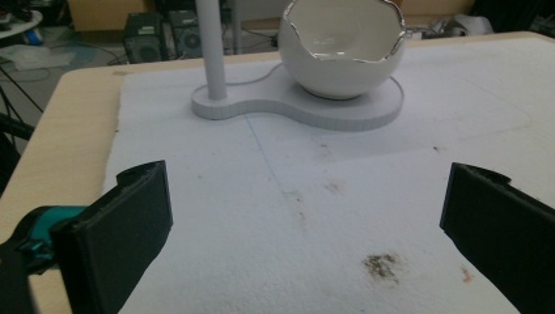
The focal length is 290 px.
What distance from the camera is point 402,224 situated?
0.702 feet

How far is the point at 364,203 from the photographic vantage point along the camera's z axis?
0.228m

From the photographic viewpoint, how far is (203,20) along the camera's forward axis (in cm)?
26.2

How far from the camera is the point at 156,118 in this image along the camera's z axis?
11.95 inches

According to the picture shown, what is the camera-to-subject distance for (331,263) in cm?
18.7

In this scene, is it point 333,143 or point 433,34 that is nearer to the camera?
point 333,143

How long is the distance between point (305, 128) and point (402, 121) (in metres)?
0.115

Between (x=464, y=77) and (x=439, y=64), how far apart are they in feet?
0.158

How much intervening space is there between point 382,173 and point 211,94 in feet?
0.637

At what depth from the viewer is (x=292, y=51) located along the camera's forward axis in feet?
0.938

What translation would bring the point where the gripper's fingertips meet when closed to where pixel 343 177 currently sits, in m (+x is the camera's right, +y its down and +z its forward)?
(0.048, 0.010, 0.135)

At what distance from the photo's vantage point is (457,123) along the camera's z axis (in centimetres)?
32.3

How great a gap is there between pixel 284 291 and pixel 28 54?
2509 mm

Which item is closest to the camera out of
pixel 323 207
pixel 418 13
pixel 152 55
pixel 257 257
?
pixel 257 257

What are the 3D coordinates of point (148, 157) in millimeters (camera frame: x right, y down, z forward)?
(-116, 0, 256)

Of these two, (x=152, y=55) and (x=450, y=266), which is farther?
(x=152, y=55)

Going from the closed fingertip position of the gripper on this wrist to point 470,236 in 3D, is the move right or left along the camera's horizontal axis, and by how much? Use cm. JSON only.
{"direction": "right", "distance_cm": 4.6}

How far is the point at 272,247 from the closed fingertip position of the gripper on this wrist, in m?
0.098

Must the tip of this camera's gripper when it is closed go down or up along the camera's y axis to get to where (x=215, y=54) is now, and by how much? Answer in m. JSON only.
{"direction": "up", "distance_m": 0.110}

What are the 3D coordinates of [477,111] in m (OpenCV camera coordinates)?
(0.244, -0.055, 0.345)

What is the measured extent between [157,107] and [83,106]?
111 millimetres

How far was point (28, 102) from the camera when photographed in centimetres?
150.9

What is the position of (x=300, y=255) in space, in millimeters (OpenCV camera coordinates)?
(15, 66, 190)

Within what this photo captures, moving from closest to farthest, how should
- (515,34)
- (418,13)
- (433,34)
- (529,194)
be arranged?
(529,194) → (515,34) → (433,34) → (418,13)

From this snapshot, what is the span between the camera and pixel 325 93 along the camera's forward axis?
306 mm

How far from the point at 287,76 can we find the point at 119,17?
2175mm

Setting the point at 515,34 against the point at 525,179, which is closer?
the point at 525,179
